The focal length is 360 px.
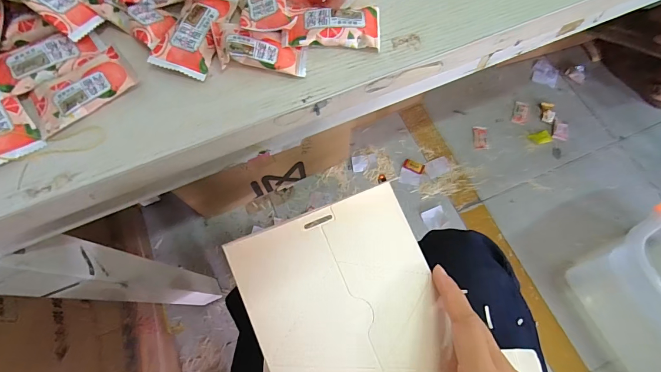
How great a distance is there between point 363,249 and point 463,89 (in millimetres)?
1069

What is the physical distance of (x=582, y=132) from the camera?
1.075m

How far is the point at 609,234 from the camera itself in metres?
0.905

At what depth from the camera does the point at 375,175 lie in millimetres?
1006

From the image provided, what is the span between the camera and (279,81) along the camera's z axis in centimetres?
25.5

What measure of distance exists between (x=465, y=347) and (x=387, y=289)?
5.7 cm

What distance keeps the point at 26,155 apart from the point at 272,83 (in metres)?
0.168

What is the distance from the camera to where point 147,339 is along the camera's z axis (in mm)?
670

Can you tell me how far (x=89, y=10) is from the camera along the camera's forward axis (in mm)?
258

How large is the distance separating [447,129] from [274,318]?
0.937 meters

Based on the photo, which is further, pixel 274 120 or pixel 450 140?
pixel 450 140

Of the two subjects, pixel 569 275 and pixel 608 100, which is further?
pixel 608 100

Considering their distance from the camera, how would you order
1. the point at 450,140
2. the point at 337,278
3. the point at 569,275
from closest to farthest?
the point at 337,278
the point at 569,275
the point at 450,140

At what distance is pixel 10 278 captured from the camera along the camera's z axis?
32.0 centimetres

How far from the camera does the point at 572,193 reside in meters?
0.939

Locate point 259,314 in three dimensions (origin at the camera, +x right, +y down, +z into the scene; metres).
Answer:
(-0.043, 0.077, 0.216)

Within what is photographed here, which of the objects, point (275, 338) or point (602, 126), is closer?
point (275, 338)

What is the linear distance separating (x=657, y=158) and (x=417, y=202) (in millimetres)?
659

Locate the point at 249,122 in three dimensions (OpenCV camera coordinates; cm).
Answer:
(-5.6, -4.4, 24.6)

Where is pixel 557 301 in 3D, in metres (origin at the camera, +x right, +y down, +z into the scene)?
(0.562, 0.285, 0.901)

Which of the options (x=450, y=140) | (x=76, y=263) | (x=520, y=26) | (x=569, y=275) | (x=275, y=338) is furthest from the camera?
(x=450, y=140)

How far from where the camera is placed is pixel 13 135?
0.764ft

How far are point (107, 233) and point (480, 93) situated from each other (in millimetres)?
1103
